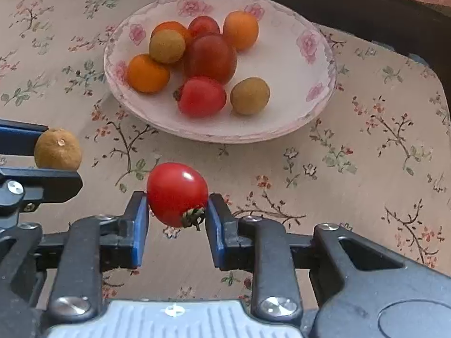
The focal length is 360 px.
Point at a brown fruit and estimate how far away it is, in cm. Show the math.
Location: (208, 56)
Endpoints: (185, 52), (236, 62)
Apparent size = √((236 - 185)² + (62 - 52)²) = 52 px
Physical size ≈ 3.9 cm
Depth = focal length × physical size / apparent size = 360 × 3.9 / 52 = 27.0 cm
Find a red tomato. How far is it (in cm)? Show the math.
Location: (177, 191)
Endpoints: (170, 226), (182, 164)
Apparent size = √((182 - 170)² + (226 - 164)²) = 63 px
Physical size ≈ 2.6 cm
Depth = focal length × physical size / apparent size = 360 × 2.6 / 63 = 14.9 cm
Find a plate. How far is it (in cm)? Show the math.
Location: (293, 56)
Endpoints: (104, 54), (335, 79)
Apparent size = √((335 - 104)² + (79 - 54)²) = 232 px
Physical size ≈ 17.7 cm
Depth = focal length × physical size / apparent size = 360 × 17.7 / 232 = 27.5 cm
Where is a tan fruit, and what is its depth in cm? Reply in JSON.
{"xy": [56, 150], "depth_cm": 16.9}
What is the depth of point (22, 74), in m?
0.303
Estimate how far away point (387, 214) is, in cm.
20.2
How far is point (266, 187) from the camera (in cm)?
22.7
